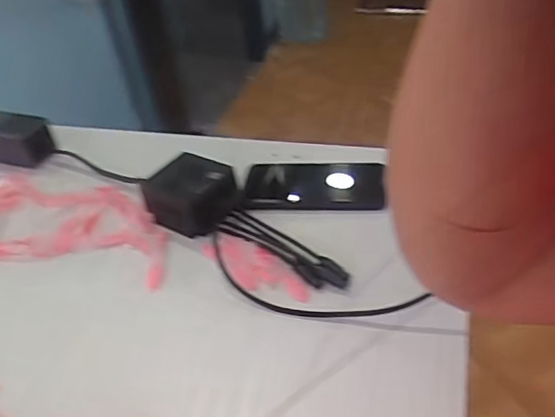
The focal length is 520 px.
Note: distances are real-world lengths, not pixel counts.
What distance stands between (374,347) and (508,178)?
0.236 m

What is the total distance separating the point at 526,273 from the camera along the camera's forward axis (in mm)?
236

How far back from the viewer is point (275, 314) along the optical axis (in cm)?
44.3

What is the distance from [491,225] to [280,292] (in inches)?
10.35

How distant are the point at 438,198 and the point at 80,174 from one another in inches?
21.52

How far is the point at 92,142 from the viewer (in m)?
0.716

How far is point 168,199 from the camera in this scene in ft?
1.727

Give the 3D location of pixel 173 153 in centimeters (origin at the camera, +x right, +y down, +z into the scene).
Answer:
(-14.2, -7.5, 70.5)

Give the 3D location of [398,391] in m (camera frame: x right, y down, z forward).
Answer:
(0.088, 0.133, 0.374)

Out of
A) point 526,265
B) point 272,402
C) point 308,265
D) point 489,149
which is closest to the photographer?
point 489,149

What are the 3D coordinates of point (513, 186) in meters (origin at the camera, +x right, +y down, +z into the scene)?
(0.097, -0.009, 0.212)

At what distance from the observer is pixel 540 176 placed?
0.682 ft

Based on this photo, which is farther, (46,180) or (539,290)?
(46,180)

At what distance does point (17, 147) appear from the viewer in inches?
26.36

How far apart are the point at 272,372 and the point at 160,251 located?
184 mm

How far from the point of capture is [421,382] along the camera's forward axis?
37.7cm

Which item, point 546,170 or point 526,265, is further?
point 526,265

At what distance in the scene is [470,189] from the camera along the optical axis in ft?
0.699

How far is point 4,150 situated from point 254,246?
1.281ft

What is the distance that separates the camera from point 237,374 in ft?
1.313

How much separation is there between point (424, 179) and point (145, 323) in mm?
324

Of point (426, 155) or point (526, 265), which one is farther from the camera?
point (526, 265)

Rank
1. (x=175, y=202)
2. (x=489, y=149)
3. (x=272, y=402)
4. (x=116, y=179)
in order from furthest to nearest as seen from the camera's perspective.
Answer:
(x=116, y=179), (x=175, y=202), (x=272, y=402), (x=489, y=149)
